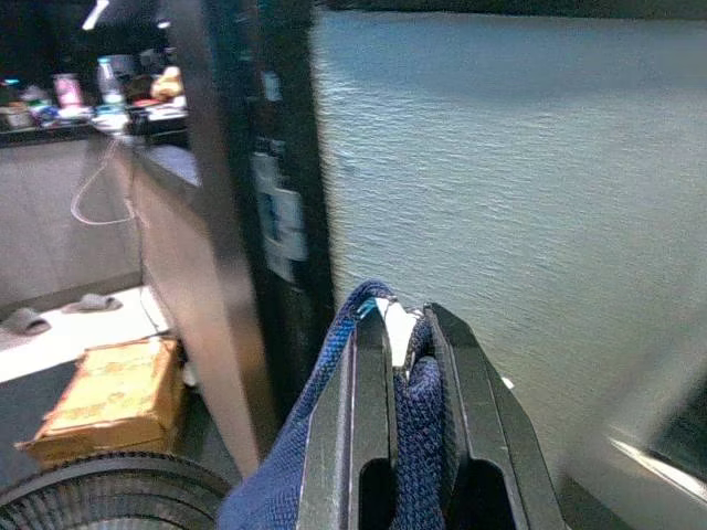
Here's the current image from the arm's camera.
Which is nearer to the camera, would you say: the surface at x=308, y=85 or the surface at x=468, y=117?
It looks like the surface at x=308, y=85 is nearer.

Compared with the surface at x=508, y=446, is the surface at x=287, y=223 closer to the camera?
no

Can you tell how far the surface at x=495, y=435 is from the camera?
It's about 7.1 cm away.

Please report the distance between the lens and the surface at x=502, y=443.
7.0 cm, roughly.

